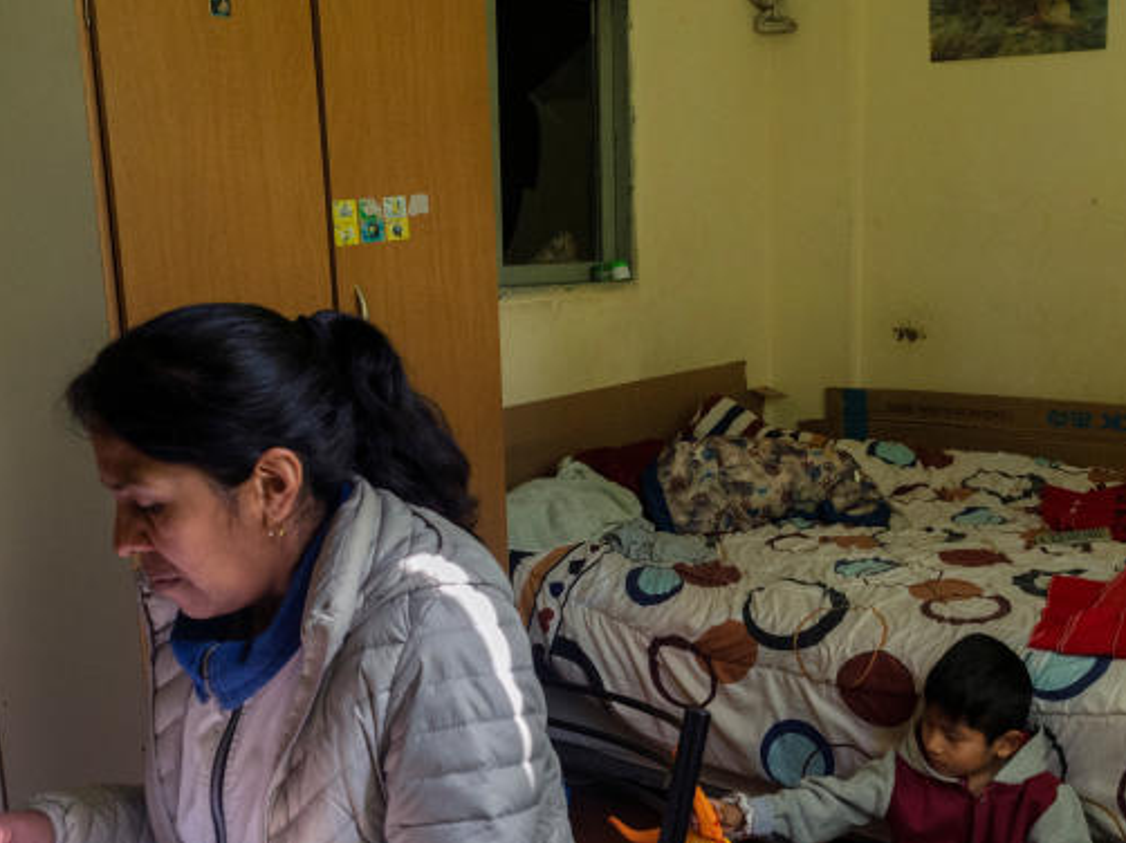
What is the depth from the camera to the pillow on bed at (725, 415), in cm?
409.8
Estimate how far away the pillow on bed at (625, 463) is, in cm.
374.2
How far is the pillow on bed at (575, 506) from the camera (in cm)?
339.6
